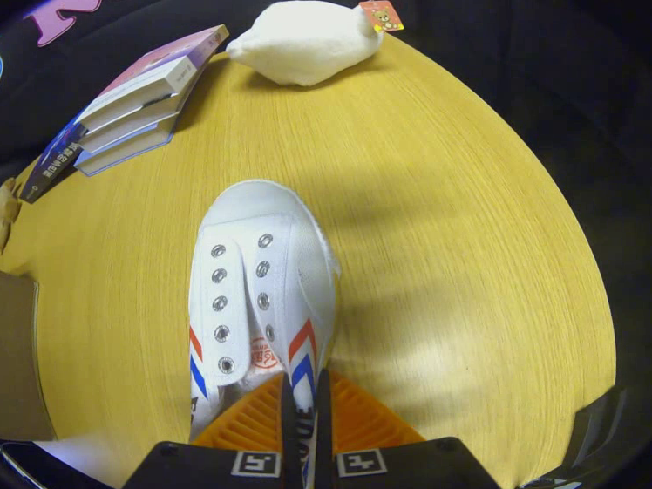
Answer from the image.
Distance from the desk near (441, 227) to the point at (466, 426), in cm? Use a full sentence. If it isn't there, say 'not visible'.
Measured in 3D, the distance from the point at (466, 426) to the desk near (441, 227) is 16.1 centimeters.
Can you see a white canvas sneaker?
yep
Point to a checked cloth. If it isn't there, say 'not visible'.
not visible
